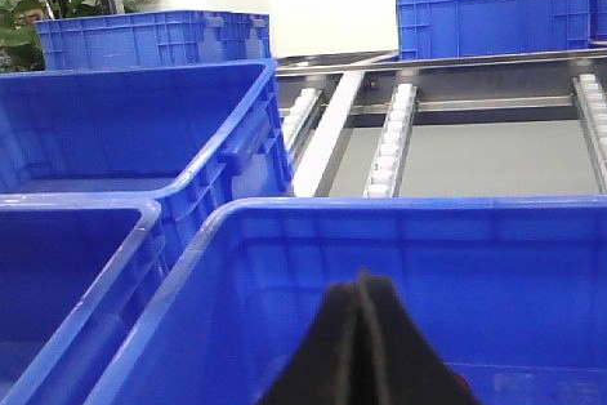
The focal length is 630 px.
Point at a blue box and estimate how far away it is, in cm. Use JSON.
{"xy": [177, 36], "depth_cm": 155.7}
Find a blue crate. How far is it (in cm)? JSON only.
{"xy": [529, 14], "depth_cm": 134.4}
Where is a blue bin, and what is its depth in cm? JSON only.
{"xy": [48, 279], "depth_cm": 57.0}
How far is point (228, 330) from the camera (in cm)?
47.8
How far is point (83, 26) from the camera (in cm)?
159.0
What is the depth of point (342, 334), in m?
0.092
